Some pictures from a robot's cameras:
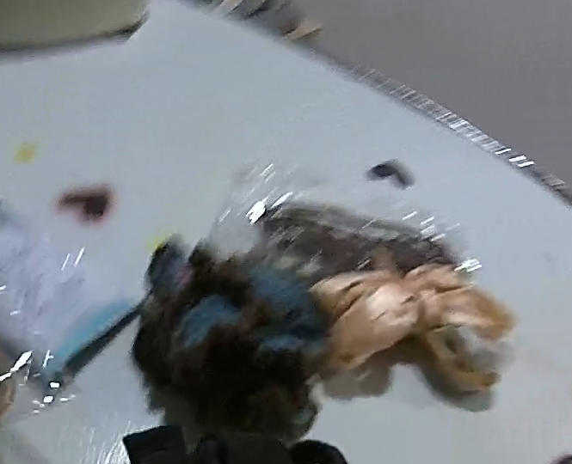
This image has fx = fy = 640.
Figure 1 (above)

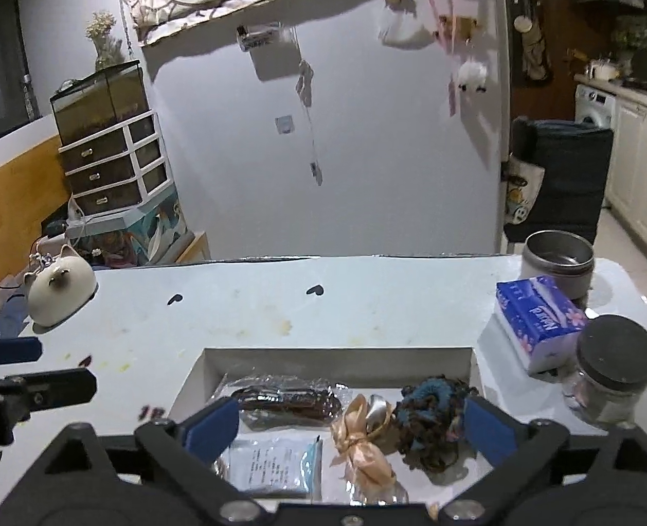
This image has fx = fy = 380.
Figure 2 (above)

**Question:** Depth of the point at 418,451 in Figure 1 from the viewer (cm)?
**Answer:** around 27.5 cm

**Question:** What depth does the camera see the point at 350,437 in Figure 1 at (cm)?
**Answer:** around 27.2 cm

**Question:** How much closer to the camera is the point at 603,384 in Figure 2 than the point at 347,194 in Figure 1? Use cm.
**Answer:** 12.4 cm

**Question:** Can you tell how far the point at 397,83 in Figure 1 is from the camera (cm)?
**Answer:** around 118.9 cm

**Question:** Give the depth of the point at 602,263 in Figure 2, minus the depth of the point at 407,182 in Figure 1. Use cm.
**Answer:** 9.6 cm

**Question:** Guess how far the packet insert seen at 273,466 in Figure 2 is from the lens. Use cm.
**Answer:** around 34.4 cm

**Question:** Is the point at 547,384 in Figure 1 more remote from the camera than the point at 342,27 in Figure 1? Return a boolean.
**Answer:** false

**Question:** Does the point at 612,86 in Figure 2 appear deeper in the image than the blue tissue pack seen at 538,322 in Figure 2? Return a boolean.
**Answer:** true

